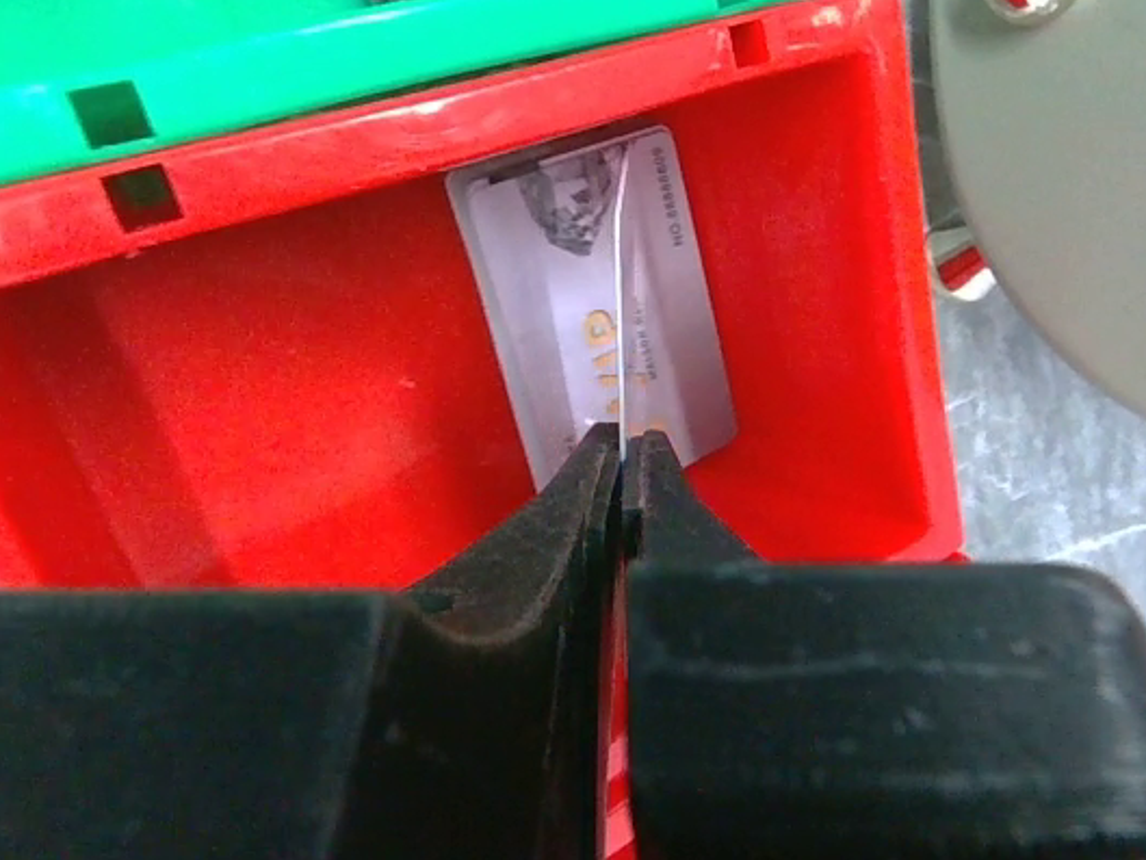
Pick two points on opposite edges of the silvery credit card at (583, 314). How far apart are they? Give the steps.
Actual span ≈ 5.6 cm
Edges: (492, 335), (706, 287)
Span in pixels = √((706 − 492)² + (335 − 287)²) = 219 px
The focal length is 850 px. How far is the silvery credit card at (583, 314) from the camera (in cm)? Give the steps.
Depth = focal length × actual span / span in pixels = 850 × 5.6 / 219 = 21.7 cm
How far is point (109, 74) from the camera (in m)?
0.095
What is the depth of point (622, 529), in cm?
10.0
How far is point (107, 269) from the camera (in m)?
0.161
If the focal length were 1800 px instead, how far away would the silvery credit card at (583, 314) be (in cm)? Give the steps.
Depth = focal length × actual span / span in pixels = 1800 × 5.6 / 219 = 46.0 cm
